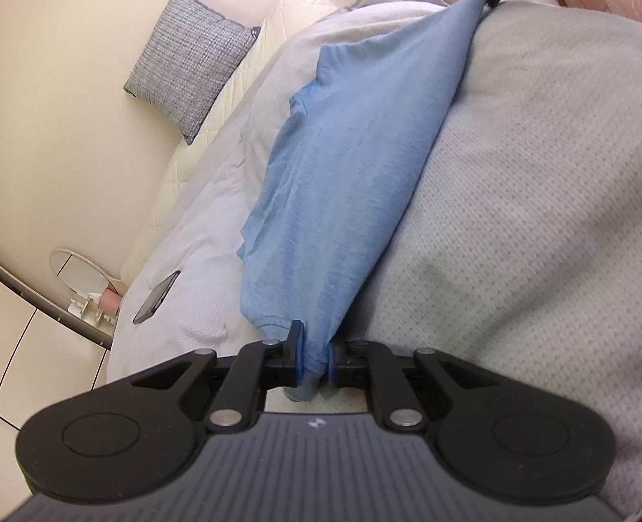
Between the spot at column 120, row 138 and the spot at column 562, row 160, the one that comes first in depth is the spot at column 562, row 160.
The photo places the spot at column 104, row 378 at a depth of 159.6cm.
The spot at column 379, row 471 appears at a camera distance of 4.7cm.
